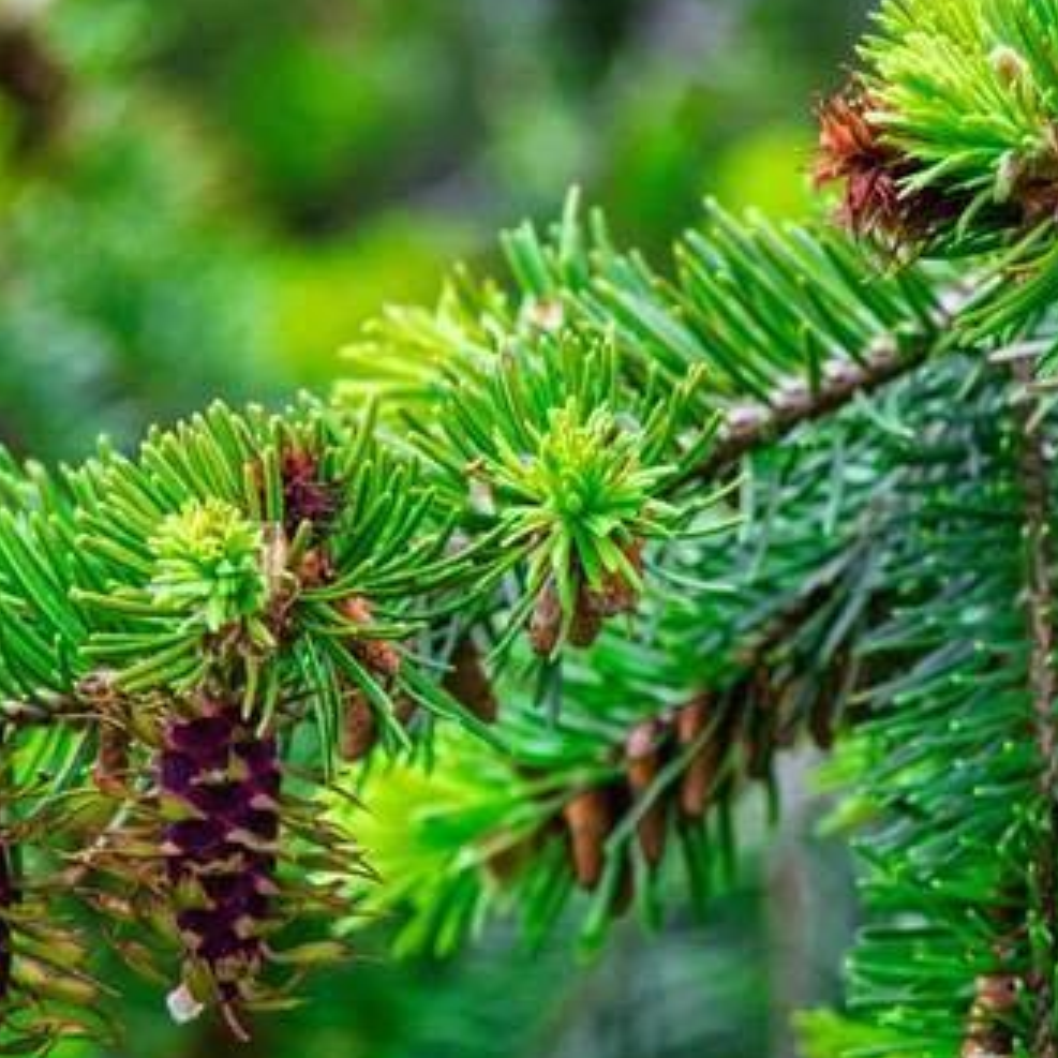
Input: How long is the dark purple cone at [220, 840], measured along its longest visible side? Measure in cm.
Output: 3.9cm
